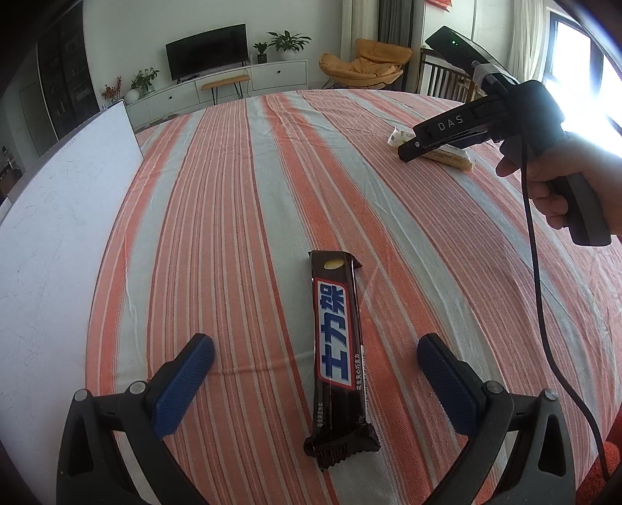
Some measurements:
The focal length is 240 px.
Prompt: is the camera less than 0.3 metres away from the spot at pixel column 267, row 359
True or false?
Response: true

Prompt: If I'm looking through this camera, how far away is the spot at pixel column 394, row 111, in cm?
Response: 32.9 centimetres

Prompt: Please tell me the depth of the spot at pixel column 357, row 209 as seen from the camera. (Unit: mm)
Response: 170 millimetres

